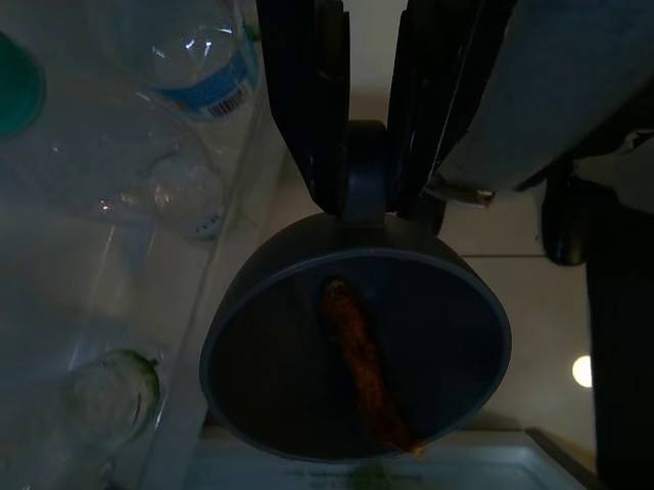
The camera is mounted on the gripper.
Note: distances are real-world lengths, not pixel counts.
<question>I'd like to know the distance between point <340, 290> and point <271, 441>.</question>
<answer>6.6 centimeters</answer>
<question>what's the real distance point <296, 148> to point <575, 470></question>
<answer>55.8 centimeters</answer>
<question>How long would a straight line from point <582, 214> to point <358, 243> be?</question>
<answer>66.1 centimeters</answer>
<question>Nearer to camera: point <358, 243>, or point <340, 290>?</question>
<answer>Point <358, 243></answer>
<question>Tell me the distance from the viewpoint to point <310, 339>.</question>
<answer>19.5 centimeters</answer>
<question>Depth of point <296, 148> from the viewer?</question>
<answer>8.2 centimeters</answer>
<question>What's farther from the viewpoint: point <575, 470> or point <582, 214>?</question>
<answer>Point <582, 214></answer>
